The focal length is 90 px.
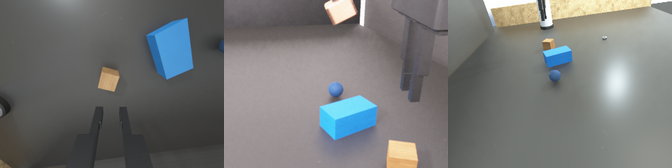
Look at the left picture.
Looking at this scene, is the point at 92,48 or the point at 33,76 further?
the point at 33,76

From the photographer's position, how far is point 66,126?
348mm

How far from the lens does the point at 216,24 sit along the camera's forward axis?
0.698ft

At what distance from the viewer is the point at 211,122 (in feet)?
1.176

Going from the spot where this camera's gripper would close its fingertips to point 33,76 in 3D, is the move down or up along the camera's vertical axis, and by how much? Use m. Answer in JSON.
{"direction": "up", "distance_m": 0.060}

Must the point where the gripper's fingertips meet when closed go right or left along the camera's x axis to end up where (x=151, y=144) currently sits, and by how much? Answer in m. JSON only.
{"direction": "right", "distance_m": 0.174}

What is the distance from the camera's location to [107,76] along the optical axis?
21.7cm

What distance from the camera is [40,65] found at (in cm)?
24.3

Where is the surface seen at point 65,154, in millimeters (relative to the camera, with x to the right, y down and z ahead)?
(-213, 318, 426)

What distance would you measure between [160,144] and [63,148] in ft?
1.377

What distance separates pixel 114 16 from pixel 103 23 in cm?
2.8

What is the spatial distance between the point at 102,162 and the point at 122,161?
107 mm

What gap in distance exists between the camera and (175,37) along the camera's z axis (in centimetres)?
18.0

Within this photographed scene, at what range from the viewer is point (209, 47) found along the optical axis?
0.769 feet

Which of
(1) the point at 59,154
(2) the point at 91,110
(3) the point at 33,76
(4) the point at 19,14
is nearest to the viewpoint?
(4) the point at 19,14

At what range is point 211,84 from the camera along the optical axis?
28.3 centimetres

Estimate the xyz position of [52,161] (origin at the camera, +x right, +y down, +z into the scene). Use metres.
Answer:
(-0.282, 0.371, 0.451)

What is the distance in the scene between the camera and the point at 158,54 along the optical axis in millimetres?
201

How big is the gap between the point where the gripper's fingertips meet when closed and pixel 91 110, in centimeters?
19.6

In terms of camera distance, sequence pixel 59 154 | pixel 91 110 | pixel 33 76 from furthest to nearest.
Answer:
1. pixel 59 154
2. pixel 91 110
3. pixel 33 76

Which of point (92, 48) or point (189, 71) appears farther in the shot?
point (189, 71)

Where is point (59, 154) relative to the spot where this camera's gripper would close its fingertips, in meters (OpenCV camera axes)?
(-0.237, 0.278, 0.286)

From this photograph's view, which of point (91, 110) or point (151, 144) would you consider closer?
point (91, 110)

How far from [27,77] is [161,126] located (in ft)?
1.541

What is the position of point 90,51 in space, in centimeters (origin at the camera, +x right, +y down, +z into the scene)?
(-5.3, -8.1, 23.1)

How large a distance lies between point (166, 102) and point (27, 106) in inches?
17.69

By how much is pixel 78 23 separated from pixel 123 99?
232 mm
